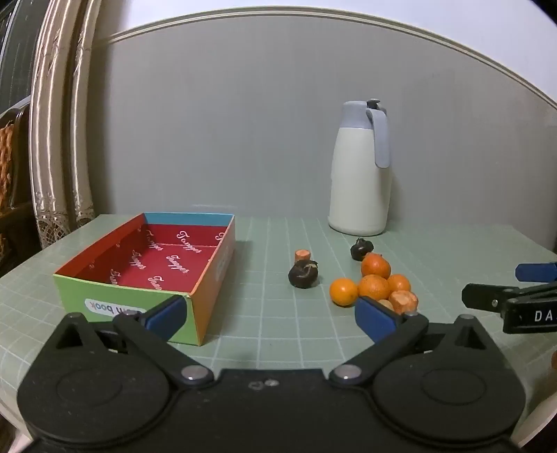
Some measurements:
<question>Depth check: is the spot at pixel x=106, y=130 in front of the spot at pixel x=414, y=241 from the camera's point of view?
1: No
2: Yes</question>
<answer>1</answer>
<question>How far away does the spot at pixel x=95, y=356 sit from the point where this was shot?
1: 11.0 centimeters
2: 5.6 centimeters
3: 2.9 centimeters</question>
<answer>2</answer>
<question>Can you tell how far the spot at pixel x=240, y=221 is from the camera?
1: 56.7 centimeters
2: 80.8 centimeters</question>
<answer>1</answer>
<question>Can you tell how far the spot at pixel x=279, y=150 is from the camera?
1: 59.4 centimeters
2: 36.5 centimeters</question>
<answer>1</answer>
<question>The spot at pixel x=165, y=265: less than 60 centimeters from camera?
1: Yes
2: No</question>
<answer>1</answer>
<question>Tell me the distance between the camera and the spot at pixel x=131, y=116.
1: 165.4 centimeters
2: 56.9 centimeters
3: 97.0 centimeters</question>
<answer>2</answer>
